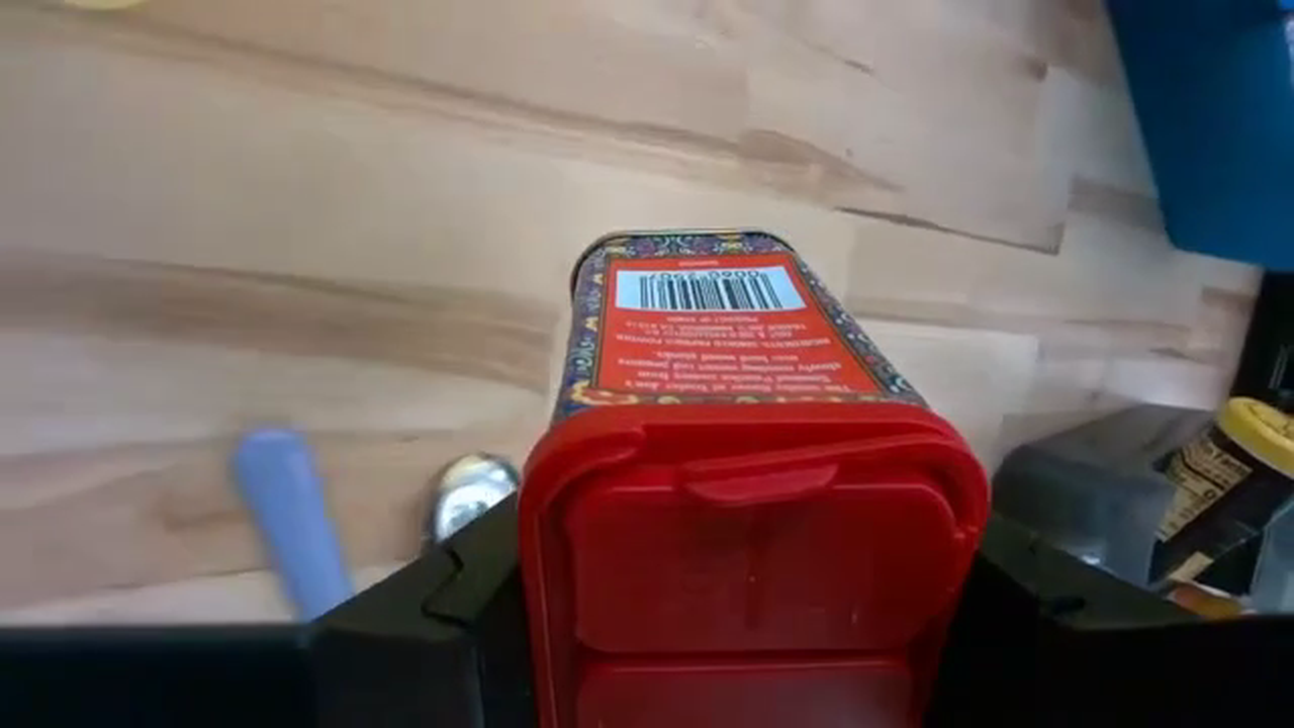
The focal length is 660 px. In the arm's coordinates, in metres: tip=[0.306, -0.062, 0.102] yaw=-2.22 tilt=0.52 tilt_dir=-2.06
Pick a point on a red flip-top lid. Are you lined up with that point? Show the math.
Red flip-top lid: pixel (753, 532)
Going straight down, the gripper lands at: (500, 344)
Error right in the picture ≈ -0.022 m (measured parallel to the ground, though from here the point appears right of the landing spot)
Error up in the picture ≈ 0.016 m (measured parallel to the ground, though from here the point appears below the landing spot)
Picture right, in the arm's axes = (cos(yaw), sin(yaw)) = (cos(-2.22), sin(-2.22)) = (-0.605, -0.797)
Picture up, in the arm's axes = (-sin(yaw), cos(yaw)) = (0.797, -0.605)
Move = error right × picture right + error up × picture up = -0.022 × (-0.605, -0.797) + 0.016 × (0.797, -0.605) = (0.026, 0.008) m
Goal = tip + move = (0.306, -0.062) + (0.026, 0.008) = (0.332, -0.054) m
Distance to move = √(0.026² + 0.008²) = 0.027 m
Lined up (within 0.02 m)? 0.027 ≥ 0.02, so no
